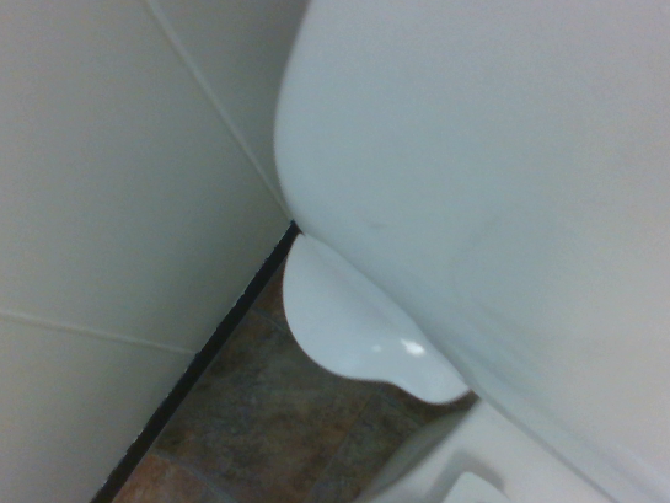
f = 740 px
Q: Need depth of point (327, 483) from the camera. Report lengths in mm. Return JSON.
A: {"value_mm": 829}
Q: From the camera's point of view, is point (177, 5) or point (275, 52) farther away? Return JSON.
A: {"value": "point (275, 52)"}
Q: In the actual world, point (246, 421) is how far from point (277, 31) (mm)? Return JSON.
A: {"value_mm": 492}
Q: Measure how far point (275, 52) and point (225, 54) are from each other. Report lengths in mm. Return JSON.
A: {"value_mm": 64}
Q: Does point (225, 54) lie farther from the camera than point (246, 421)? Return JSON.
A: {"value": false}
Q: What depth does the camera see point (201, 114) at (mm)? Return JSON.
A: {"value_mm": 467}
Q: Calculate the distance from point (177, 5) to point (327, 483). Report lengths in mm. Return JSON.
A: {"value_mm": 596}
Q: I'd like the distance from the camera to point (277, 31). Report lengths in mm. Return JSON.
A: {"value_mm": 488}
